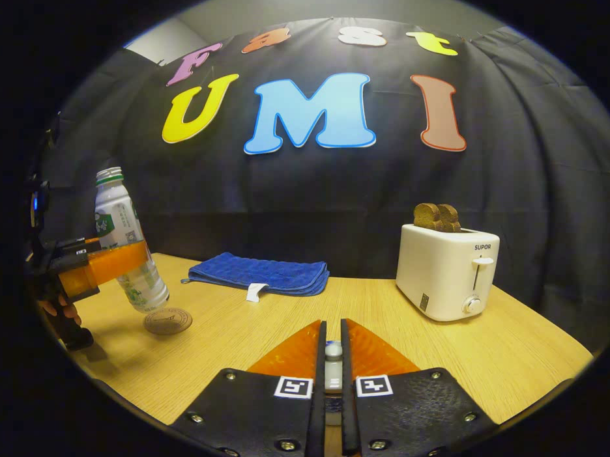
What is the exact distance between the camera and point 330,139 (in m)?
0.481

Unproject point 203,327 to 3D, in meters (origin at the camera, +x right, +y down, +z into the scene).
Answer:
(-0.165, 0.174, 0.263)

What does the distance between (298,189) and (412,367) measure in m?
0.488

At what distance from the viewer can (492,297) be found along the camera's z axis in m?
0.281

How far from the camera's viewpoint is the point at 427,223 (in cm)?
32.9

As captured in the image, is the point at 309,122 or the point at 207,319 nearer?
the point at 207,319

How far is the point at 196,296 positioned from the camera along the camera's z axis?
0.380 meters

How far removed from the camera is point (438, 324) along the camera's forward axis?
0.806 ft

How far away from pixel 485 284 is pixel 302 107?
2.061 feet

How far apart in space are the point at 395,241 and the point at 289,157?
366 mm

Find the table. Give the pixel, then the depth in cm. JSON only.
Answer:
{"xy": [463, 358], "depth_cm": 14.8}

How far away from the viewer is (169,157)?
1.909ft

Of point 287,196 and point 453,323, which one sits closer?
point 453,323

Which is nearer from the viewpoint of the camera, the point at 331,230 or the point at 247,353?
the point at 247,353

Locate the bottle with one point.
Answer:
[116,219]

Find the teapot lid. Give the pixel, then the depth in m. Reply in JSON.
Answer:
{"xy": [333, 366], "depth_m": 0.090}

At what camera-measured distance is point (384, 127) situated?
17.77 inches

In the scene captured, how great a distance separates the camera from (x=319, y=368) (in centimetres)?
8.4

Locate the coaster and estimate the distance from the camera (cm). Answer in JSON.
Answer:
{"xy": [167, 320], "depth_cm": 26.4}

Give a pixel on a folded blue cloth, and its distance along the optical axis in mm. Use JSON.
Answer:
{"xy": [261, 273], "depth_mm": 478}

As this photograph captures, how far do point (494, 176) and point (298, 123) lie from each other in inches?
22.57

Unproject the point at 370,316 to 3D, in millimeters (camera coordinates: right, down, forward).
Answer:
(108, 170, 311)
